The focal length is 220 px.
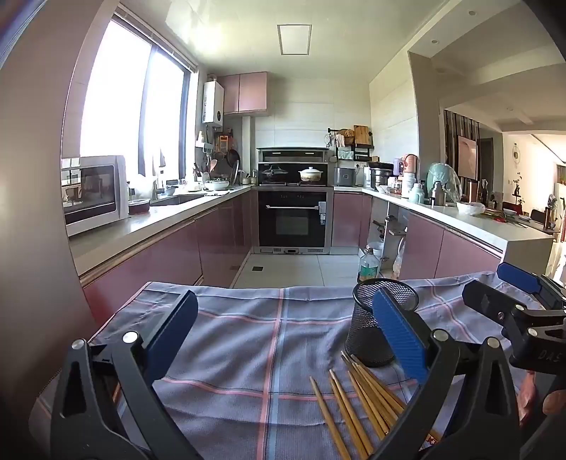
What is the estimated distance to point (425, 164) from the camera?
1557 millimetres

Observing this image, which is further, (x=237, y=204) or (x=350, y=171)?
(x=350, y=171)

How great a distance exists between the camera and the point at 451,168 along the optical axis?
132.7 cm

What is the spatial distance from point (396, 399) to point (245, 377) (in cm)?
18.9

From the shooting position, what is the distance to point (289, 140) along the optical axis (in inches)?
107.74

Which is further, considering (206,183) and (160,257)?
(206,183)

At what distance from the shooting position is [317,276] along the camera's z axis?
2.025 m

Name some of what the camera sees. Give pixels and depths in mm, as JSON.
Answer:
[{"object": "blue checked cloth", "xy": [247, 339], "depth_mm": 290}]

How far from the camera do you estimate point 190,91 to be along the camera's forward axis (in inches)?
74.86

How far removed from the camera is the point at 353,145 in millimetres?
2664

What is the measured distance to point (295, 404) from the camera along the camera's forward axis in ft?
0.605

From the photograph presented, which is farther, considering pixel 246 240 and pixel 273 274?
pixel 246 240

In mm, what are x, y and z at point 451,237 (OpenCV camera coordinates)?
(798, 42, 819)

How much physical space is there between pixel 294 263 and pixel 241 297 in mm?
1942

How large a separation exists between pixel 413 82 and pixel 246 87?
1.967m

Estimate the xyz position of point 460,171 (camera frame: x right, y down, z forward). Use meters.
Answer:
(2.969, -0.959, 2.681)

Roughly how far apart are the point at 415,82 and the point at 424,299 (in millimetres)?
1980

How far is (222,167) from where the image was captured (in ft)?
8.564
